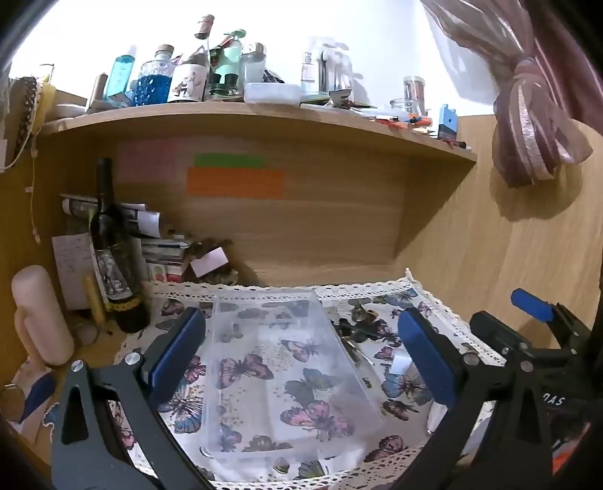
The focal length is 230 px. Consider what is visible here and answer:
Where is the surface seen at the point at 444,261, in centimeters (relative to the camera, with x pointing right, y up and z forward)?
(30.0, -3.8, 41.8)

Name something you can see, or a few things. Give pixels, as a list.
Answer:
- pink cylinder [38, 313]
- clear plastic bin [286, 369]

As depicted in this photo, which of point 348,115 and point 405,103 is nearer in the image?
point 348,115

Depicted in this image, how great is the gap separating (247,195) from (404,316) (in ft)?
1.389

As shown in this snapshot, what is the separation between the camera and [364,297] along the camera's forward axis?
0.496 m

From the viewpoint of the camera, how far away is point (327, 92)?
39.3 cm

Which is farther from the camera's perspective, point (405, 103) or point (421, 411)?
point (405, 103)

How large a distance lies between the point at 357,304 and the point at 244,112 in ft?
1.368

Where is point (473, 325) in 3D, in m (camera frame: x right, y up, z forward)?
(0.124, -0.059, 0.125)

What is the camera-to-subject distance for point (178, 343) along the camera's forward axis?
2.97 inches

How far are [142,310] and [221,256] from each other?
185 mm

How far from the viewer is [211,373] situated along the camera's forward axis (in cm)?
26.2

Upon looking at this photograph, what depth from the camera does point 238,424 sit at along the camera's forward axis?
0.646 feet

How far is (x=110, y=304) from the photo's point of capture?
27.7 centimetres

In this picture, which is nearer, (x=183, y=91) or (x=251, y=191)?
(x=183, y=91)

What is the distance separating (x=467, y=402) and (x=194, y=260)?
0.451 m

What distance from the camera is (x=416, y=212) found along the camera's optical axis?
509 millimetres

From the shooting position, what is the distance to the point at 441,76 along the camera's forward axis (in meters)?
0.401
